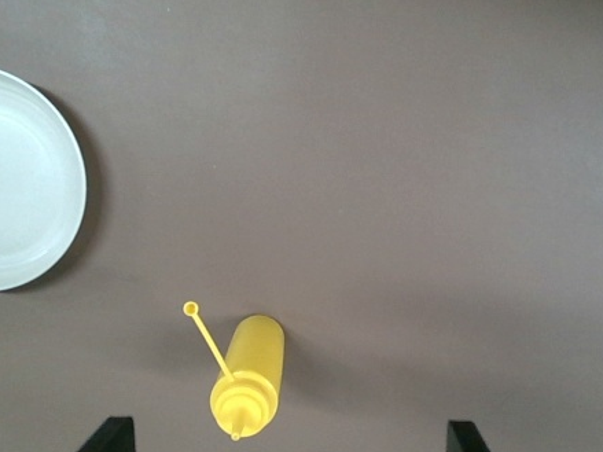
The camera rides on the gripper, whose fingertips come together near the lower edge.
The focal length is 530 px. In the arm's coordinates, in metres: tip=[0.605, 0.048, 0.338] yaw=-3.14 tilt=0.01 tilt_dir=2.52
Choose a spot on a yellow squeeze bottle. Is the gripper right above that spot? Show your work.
Yellow squeeze bottle: pixel (253, 367)
Where the gripper would land: (312, 259)
Gap right in the image ≈ -0.042 m
Gap up in the image ≈ -0.060 m
Image right, in the arm's axes = (cos(yaw), sin(yaw)) = (cos(-3.14), sin(-3.14)) = (-1.000, -0.002)
Image up, in the arm's axes = (-sin(yaw), cos(yaw)) = (0.002, -1.000)
Move = gap right · image right + gap up · image up = -0.042 · (-1.000, -0.002) + (-0.060) · (0.002, -1.000) = (0.042, 0.060) m
Target = tip + move = (0.605, 0.048) + (0.042, 0.060) = (0.647, 0.108) m
Distance to move = √(0.042² + 0.060²) = 0.073 m
Lined up (within 0.02 m)? 0.073 ≥ 0.02, so no
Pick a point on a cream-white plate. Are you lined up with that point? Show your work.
Cream-white plate: pixel (73, 182)
Where the gripper would land: (312, 259)
Gap right in the image ≈ -0.213 m
Gap up in the image ≈ 0.074 m
Image right, in the arm's axes = (cos(yaw), sin(yaw)) = (cos(-3.14), sin(-3.14)) = (-1.000, -0.002)
Image up, in the arm's axes = (-sin(yaw), cos(yaw)) = (0.002, -1.000)
Move = gap right · image right + gap up · image up = -0.213 · (-1.000, -0.002) + 0.074 · (0.002, -1.000) = (0.213, -0.074) m
Target = tip + move = (0.605, 0.048) + (0.213, -0.074) = (0.818, -0.026) m
Distance to move = √(0.213² + (-0.074)²) = 0.225 m
Lined up (within 0.02 m)? 0.225 ≥ 0.02, so no
